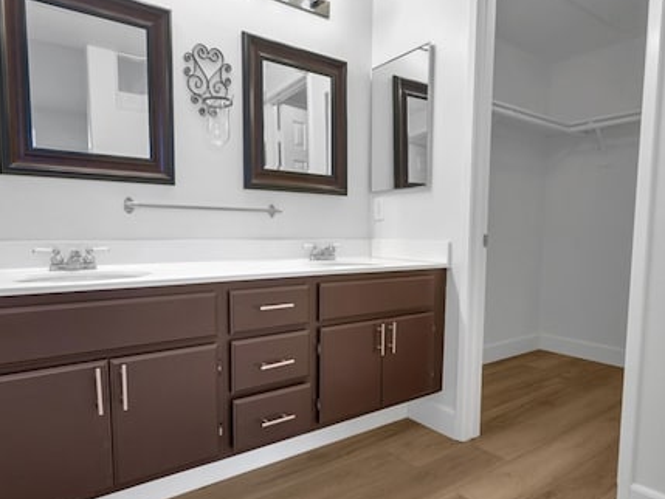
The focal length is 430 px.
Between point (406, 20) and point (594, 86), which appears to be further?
point (594, 86)

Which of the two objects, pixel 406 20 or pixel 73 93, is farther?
pixel 406 20

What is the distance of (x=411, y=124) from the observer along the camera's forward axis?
7.38 ft

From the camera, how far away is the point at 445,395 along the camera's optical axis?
6.94ft

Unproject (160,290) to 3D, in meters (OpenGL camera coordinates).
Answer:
(-0.54, -0.13, -1.32)

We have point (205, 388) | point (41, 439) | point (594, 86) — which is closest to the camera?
point (41, 439)

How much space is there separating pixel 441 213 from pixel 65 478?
1.80 m

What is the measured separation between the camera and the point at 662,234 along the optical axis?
1.44 meters

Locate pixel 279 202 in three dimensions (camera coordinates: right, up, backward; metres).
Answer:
(-0.27, 0.23, -2.16)

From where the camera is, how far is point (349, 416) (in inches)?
71.3

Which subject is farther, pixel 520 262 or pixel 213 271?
pixel 520 262

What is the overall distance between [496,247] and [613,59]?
153 cm

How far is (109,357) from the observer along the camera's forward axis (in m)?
1.23

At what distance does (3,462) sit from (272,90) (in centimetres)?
177

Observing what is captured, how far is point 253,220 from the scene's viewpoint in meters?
2.07

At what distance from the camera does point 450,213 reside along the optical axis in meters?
2.07

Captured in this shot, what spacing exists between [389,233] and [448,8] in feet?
3.58

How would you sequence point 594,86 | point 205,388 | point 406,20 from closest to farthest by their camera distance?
point 205,388, point 406,20, point 594,86

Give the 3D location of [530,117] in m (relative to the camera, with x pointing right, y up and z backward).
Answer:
(1.32, 0.88, -3.02)

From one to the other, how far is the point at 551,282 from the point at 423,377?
6.62 ft

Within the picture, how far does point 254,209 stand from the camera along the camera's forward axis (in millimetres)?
2071

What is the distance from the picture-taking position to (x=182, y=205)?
6.07 ft

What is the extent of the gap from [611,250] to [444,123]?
1962 millimetres
